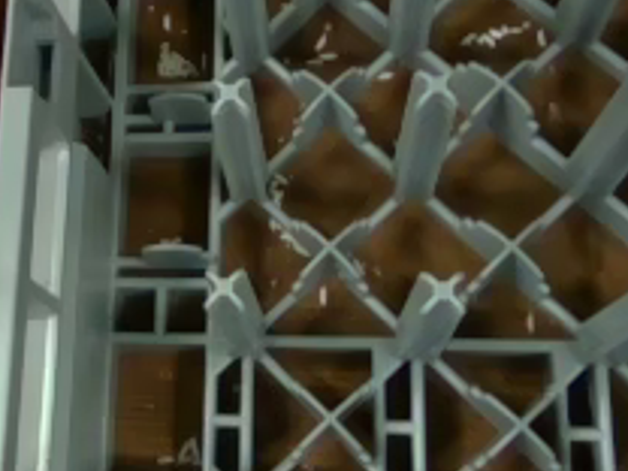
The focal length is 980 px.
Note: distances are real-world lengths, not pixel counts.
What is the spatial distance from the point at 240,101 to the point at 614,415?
0.147 m

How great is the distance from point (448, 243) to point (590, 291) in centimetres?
4.4

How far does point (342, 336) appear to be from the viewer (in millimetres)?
325

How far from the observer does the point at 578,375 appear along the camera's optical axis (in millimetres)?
322

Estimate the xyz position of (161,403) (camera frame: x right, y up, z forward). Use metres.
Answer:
(-0.051, -0.056, 0.325)

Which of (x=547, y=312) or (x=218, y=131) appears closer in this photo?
(x=218, y=131)

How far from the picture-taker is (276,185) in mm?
340

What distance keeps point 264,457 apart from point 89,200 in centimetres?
9.8

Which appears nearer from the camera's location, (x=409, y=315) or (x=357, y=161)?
(x=409, y=315)

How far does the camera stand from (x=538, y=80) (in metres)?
0.350

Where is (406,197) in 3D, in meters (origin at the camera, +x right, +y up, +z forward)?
(0.028, 0.012, 0.336)

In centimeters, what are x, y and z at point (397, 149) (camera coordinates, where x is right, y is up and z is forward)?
(2.5, 2.9, 34.2)

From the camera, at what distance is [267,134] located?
0.345 m

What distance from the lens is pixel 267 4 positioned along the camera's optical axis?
14.09 inches

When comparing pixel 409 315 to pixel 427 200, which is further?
pixel 427 200

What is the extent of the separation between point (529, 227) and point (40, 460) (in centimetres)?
17.0

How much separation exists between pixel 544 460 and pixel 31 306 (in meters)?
0.159

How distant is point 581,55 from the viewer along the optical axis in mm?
353

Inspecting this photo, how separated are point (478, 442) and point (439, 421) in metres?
0.013

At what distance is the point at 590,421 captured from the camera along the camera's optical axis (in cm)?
31.9

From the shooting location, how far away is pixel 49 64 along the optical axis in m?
0.276
